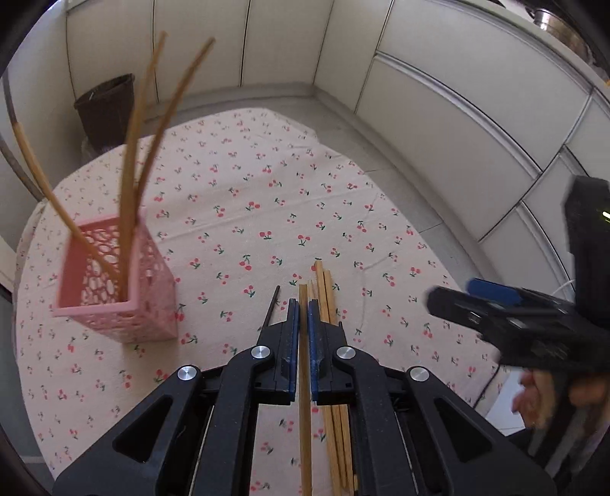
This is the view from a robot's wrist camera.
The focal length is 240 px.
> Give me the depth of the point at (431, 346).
222 millimeters
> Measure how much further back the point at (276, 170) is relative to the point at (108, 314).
218 millimeters
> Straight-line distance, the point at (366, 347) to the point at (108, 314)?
218 millimeters
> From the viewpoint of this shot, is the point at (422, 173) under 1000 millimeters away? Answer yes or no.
Yes
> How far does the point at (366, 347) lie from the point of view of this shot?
213 millimeters
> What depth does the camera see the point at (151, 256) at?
156 millimeters
